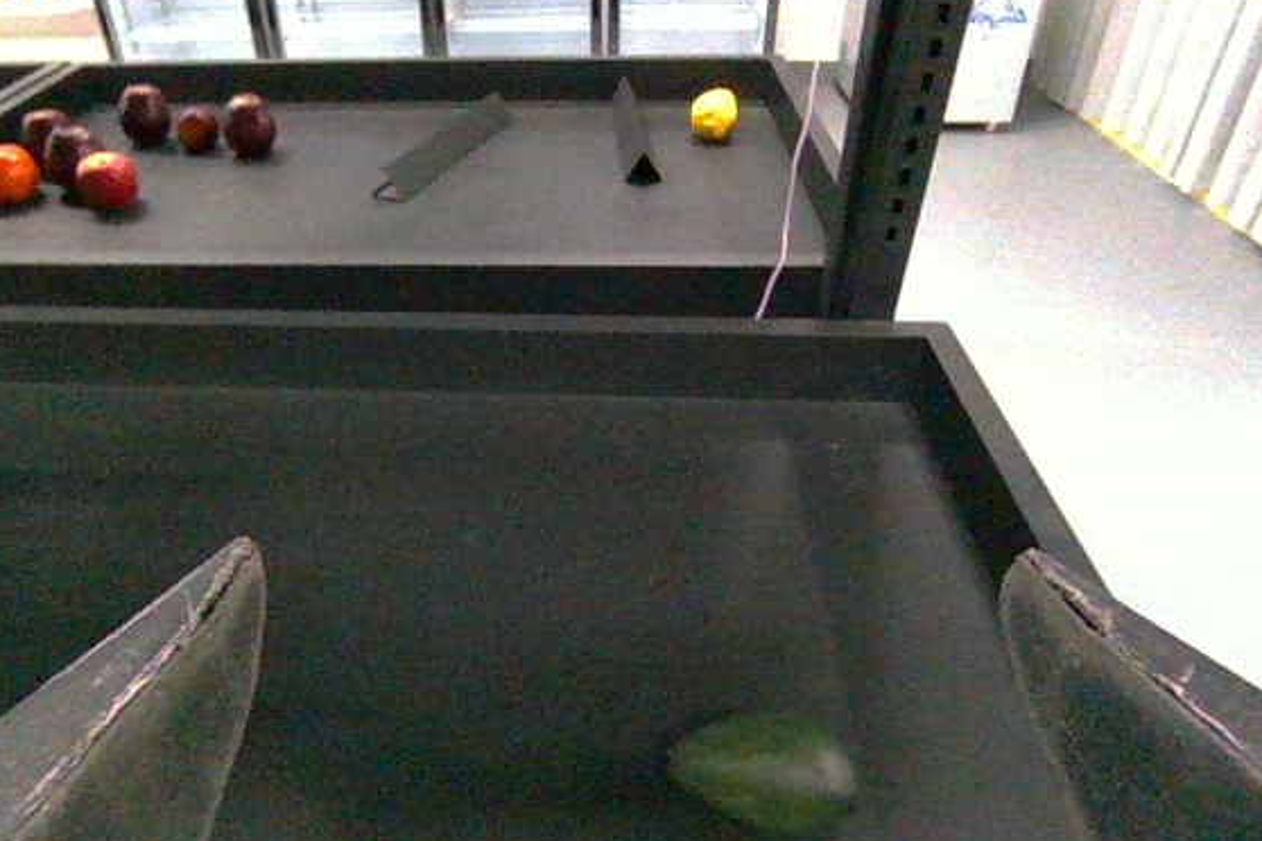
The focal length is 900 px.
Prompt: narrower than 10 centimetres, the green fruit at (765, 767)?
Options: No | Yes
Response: Yes

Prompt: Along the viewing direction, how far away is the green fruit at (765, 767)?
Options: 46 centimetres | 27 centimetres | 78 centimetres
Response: 46 centimetres

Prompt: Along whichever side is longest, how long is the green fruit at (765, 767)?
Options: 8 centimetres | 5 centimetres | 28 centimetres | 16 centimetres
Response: 8 centimetres

